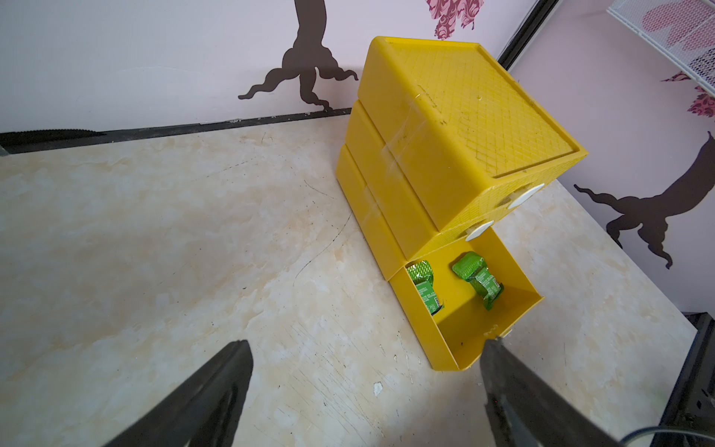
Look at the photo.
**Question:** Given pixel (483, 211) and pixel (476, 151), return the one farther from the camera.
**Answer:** pixel (483, 211)

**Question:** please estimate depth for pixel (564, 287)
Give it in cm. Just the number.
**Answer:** 47.8

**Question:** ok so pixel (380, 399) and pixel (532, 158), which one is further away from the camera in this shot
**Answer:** pixel (380, 399)

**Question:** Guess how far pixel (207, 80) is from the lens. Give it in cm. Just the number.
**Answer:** 41.0

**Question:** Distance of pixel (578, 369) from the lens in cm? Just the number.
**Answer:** 39.5

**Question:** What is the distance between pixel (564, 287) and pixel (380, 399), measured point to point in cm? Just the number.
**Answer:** 41.5

